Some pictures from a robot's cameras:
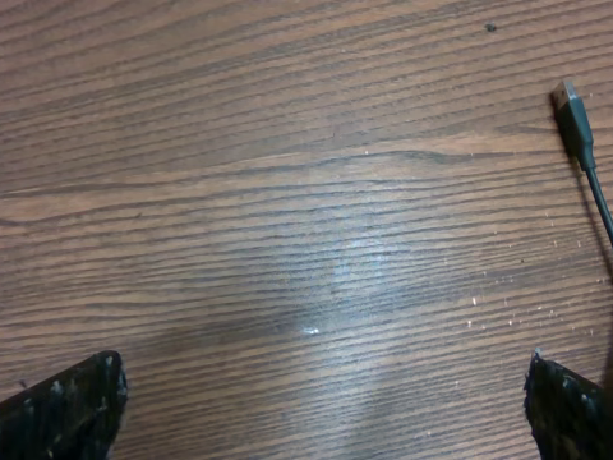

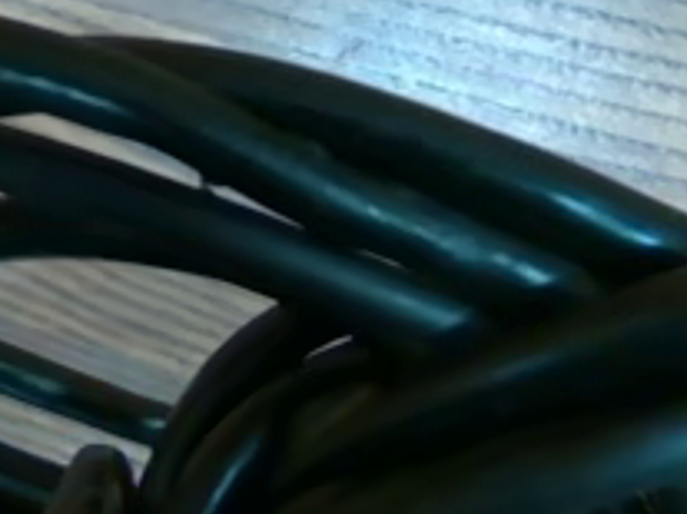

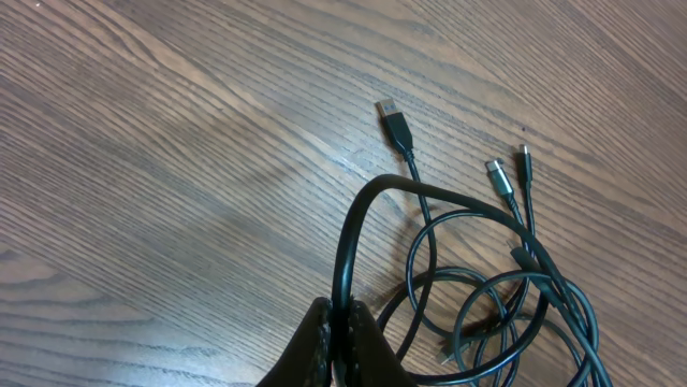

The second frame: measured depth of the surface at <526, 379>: 79 millimeters.
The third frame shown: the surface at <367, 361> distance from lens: 61 millimeters.
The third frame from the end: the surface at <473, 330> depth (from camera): 187 millimeters.
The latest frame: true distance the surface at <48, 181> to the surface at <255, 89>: 143 millimeters.
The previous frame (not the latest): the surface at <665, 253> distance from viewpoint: 81 millimeters.
